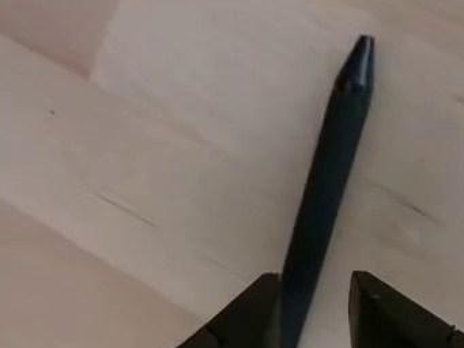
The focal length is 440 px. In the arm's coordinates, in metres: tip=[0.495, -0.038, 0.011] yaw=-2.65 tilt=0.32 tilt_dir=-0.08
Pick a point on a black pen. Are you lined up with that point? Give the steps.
Black pen: at (346, 114)
Going straight down, the gripper lands at: (325, 276)
Error right in the image ≈ 0.004 m
Error up in the image ≈ 0.043 m
Image right, in the arm's axes = (cos(yaw), sin(yaw)) = (cos(-2.65), sin(-2.65)) = (-0.882, -0.472)
Image up, in the arm's axes = (-sin(yaw), cos(yaw)) = (0.472, -0.882)
Move = error right × image right + error up × image up = 0.004 × (-0.882, -0.472) + 0.043 × (0.472, -0.882) = (0.017, -0.040) m
New position = tip + move = (0.495, -0.038) + (0.017, -0.040) = (0.512, -0.078) m
Length of the move = √(0.017² + (-0.040)²) = 0.043 m
Lined up (within 0.02 m)? 0.043 ≥ 0.02, so no
